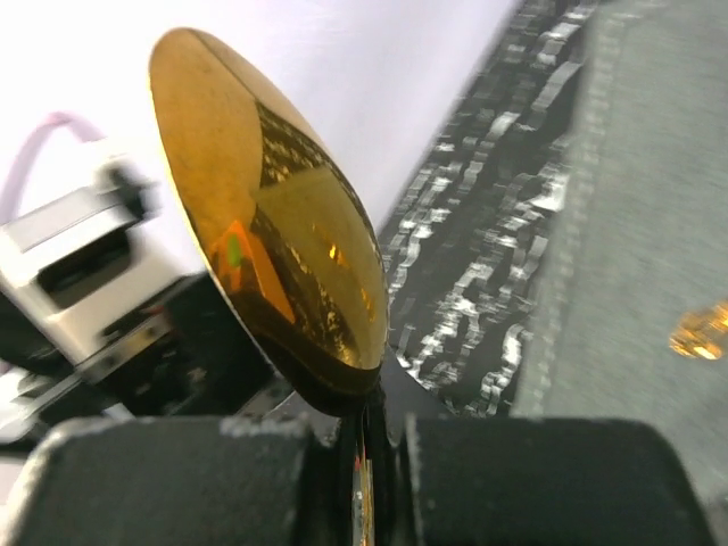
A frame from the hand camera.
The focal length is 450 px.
nearer of the surface at (x=610, y=402) and the gold spoon at (x=273, y=215) = The gold spoon at (x=273, y=215)
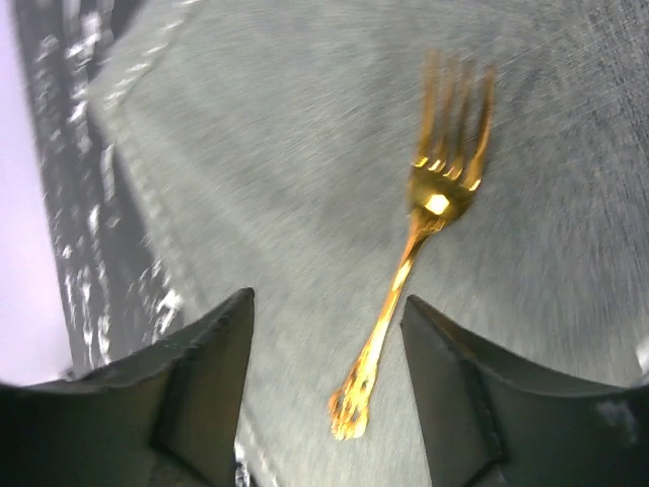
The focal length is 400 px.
nearer of the napkin at (x=284, y=151) and the surface at (x=221, y=464) = The surface at (x=221, y=464)
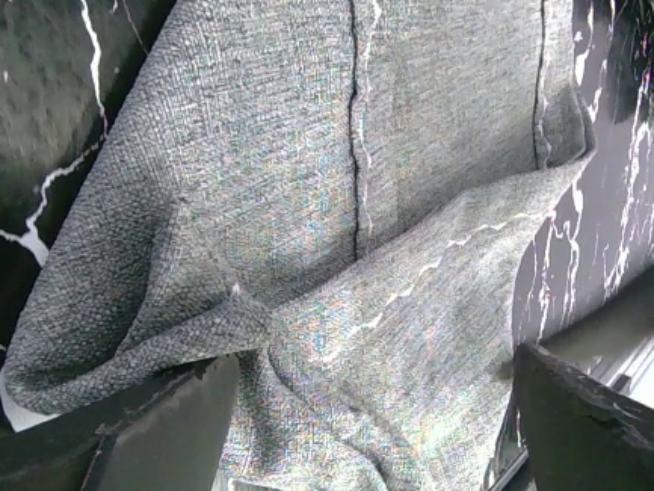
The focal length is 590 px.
nearer of the napkin at (x=346, y=216) and the surface at (x=322, y=14) = The surface at (x=322, y=14)
